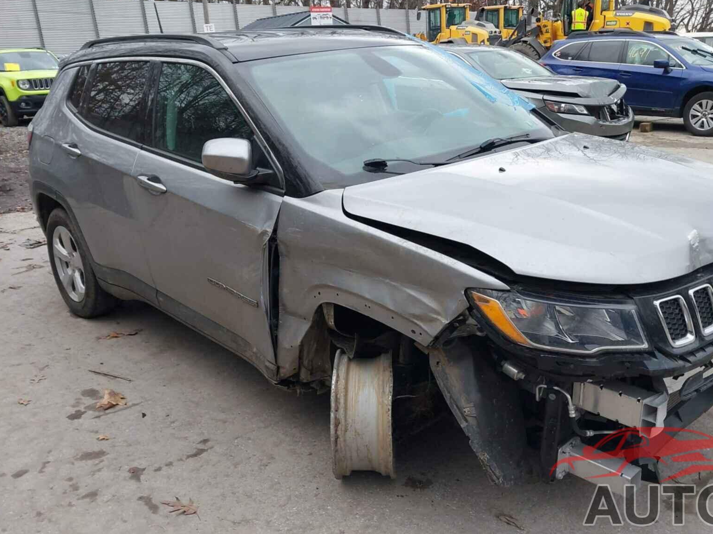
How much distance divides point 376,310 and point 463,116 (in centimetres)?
136

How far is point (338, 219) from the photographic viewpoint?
2714mm

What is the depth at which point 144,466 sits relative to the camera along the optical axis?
3231mm

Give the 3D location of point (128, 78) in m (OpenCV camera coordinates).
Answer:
(-1.32, -1.09, 4.05)

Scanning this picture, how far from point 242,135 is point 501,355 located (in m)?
1.55

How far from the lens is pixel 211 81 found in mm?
3357

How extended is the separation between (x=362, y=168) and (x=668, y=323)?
4.44 feet

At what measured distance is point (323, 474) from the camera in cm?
309

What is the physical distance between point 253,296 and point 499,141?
4.49 feet

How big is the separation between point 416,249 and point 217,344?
2.33 meters

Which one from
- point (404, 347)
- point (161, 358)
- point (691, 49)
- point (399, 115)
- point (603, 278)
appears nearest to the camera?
point (603, 278)

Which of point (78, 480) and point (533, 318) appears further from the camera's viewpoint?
point (78, 480)

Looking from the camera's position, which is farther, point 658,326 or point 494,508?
point 494,508

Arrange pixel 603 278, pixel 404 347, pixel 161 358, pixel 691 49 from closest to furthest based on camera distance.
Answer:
pixel 603 278, pixel 404 347, pixel 161 358, pixel 691 49

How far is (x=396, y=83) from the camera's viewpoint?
3.55 metres

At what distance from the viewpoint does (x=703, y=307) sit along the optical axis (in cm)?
233

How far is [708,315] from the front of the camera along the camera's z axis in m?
2.35

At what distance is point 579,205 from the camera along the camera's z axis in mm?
2512

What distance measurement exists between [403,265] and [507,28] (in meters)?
27.9

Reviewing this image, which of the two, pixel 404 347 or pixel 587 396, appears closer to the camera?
pixel 587 396

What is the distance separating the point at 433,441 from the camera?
3.27m

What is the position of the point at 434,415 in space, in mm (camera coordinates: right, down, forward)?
(337, 638, 3030)

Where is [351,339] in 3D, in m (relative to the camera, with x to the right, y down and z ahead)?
(-0.02, 0.30, 2.93)
